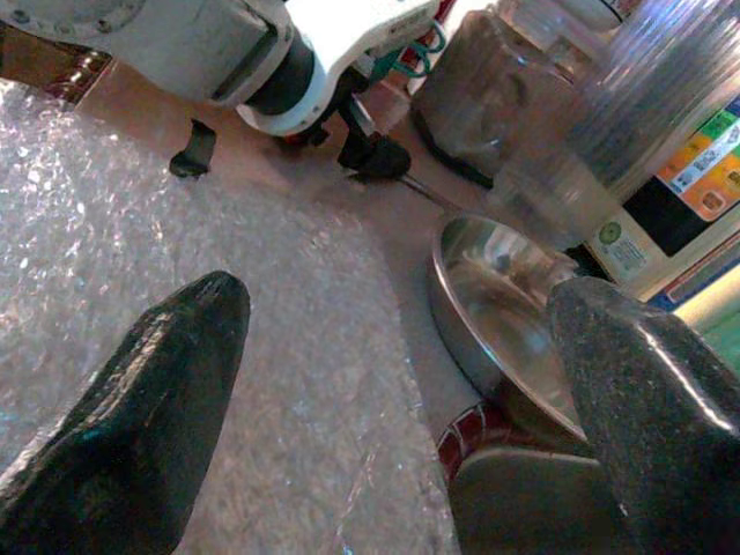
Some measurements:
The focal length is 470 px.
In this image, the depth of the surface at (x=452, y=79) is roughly 41.7 centimetres.
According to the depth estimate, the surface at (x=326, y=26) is 23.1 centimetres from the camera.
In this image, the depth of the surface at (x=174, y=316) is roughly 7.4 centimetres.
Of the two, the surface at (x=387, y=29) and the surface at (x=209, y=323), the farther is the surface at (x=387, y=29).
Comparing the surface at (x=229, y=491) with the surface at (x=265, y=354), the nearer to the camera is the surface at (x=229, y=491).
